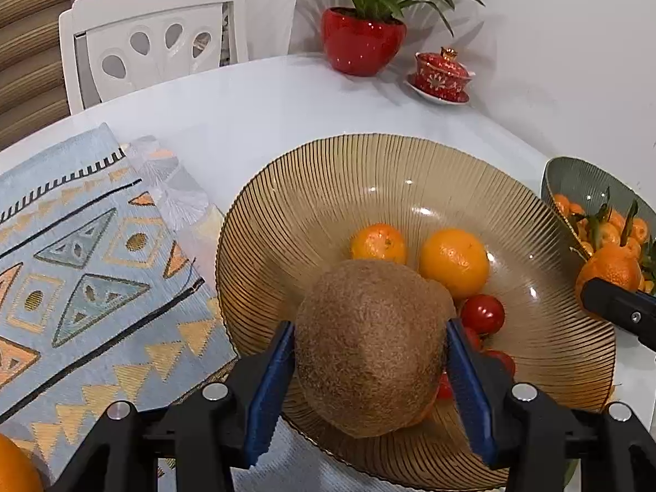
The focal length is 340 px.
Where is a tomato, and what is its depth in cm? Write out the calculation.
Location: (482, 313)
Endpoints: (482, 294), (482, 335)
Span in the image = 335 - 294 = 41 px
Real span ~ 2.9 cm
Depth = focal length * real span / span in the image = 340 * 2.9 / 41 = 24.0 cm
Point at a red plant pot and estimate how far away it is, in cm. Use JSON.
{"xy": [360, 47], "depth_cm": 50.6}
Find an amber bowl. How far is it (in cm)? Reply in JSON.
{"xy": [292, 224], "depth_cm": 24.4}
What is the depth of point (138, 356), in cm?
16.4
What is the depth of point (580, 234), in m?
0.307
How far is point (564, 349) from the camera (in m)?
0.214
